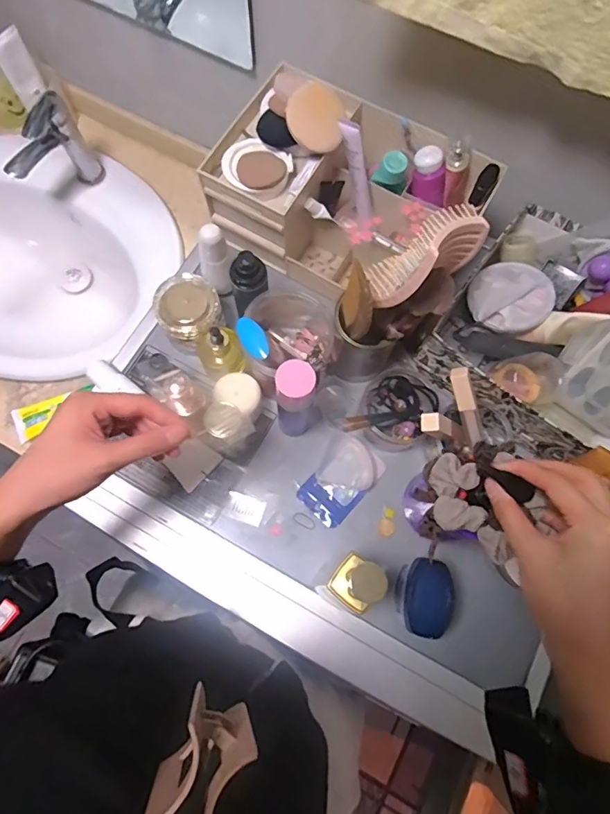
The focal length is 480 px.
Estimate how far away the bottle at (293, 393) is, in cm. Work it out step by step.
Opposite edges: (295, 358), (295, 436)
True size across the view ≈ 8.0 cm
Size in pixels = 436 - 358 = 78 px
Depth = focal length * true size / size in pixels = 480 * 8.0 / 78 = 49.2 cm
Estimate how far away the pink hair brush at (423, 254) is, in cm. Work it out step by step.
Opposite edges: (374, 304), (477, 212)
True size across the view ≈ 11.5 cm
Size in pixels = sqrt((477 - 374)^2 + (304 - 212)^2) = 138 px
Depth = focal length * true size / size in pixels = 480 * 11.5 / 138 = 40.0 cm
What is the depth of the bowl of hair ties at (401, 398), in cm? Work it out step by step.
Opposite edges: (418, 373), (369, 442)
True size across the view ≈ 9.8 cm
Size in pixels = sqrt((418 - 369)^2 + (442 - 373)^2) = 85 px
Depth = focal length * true size / size in pixels = 480 * 9.8 / 85 = 55.3 cm
